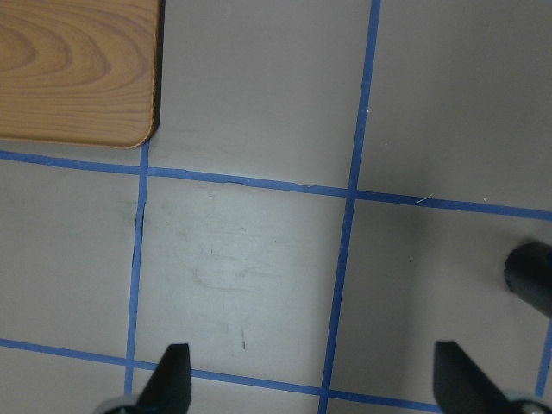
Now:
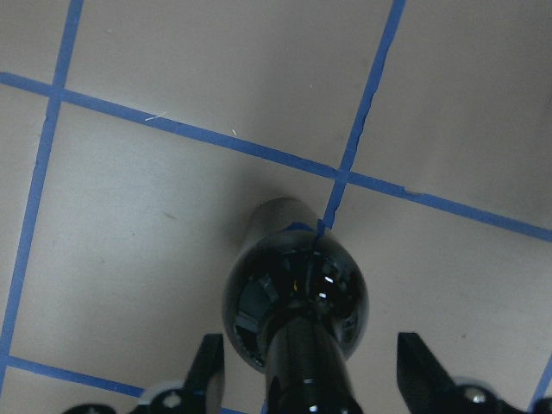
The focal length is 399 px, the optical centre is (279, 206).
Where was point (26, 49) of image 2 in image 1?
[327, 167]
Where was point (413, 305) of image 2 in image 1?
out of view
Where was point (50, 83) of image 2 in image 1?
[346, 187]
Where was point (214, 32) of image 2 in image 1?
[461, 131]
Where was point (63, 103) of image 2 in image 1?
[356, 200]
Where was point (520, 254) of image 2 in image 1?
out of view
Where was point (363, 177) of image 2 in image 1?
out of view
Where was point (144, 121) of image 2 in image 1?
[416, 203]
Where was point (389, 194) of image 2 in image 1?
out of view
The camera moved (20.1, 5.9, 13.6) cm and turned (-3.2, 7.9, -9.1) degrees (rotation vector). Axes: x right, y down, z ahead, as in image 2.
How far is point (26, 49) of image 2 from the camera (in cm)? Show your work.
Same point in image 1: (327, 167)
Lens distortion: small
With the camera's turn undone = (327, 167) rotated by (3.2, -7.9, 9.1) degrees = (279, 149)
Shift in x = 279 - 26 = 253 px
Pixels from centre = 279 - 279 = 0 px
Depth = (focal length · move right - pixels from centre · move ahead) / shift = (399 · 20.1 - 0 · 13.6) / 253 = (8019.9 - 0) / 253 = 8019.9 / 253 = 31.7 cm
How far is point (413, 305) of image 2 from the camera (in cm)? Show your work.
Same point in image 1: out of view, so can't triangulate
Depth ≈ 35.8 cm
